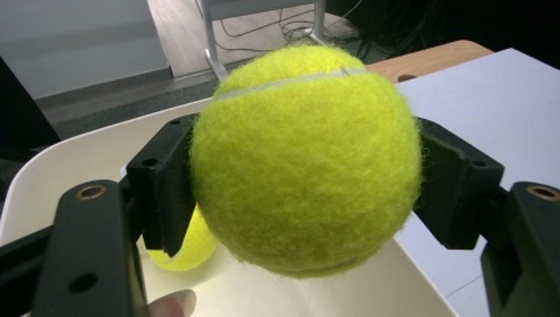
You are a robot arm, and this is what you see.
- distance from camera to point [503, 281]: 67 millimetres
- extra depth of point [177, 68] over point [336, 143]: 1736 millimetres
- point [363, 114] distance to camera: 70 millimetres
